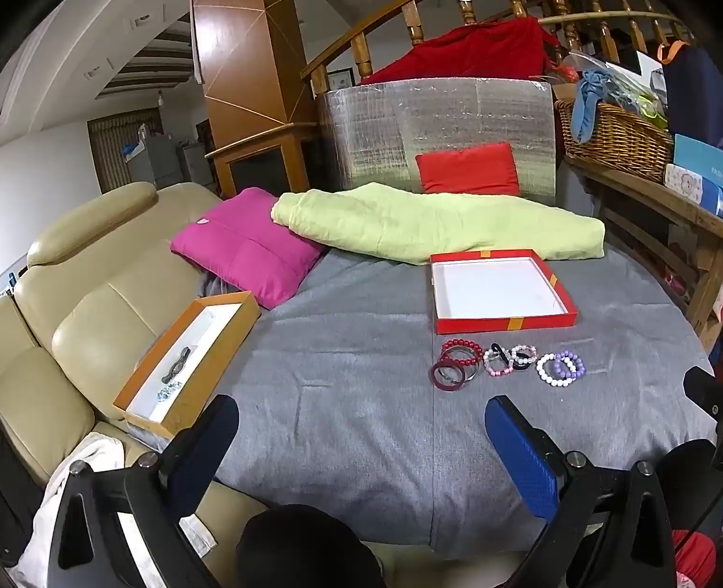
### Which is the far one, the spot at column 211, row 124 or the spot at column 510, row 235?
spot at column 211, row 124

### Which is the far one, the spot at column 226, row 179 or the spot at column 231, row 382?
spot at column 226, row 179

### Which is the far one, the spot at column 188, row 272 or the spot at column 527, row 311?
spot at column 188, row 272

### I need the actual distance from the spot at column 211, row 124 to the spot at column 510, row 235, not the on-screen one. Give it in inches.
49.5

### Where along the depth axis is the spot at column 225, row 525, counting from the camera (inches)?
10.1

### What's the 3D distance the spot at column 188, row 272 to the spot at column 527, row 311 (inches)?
33.3

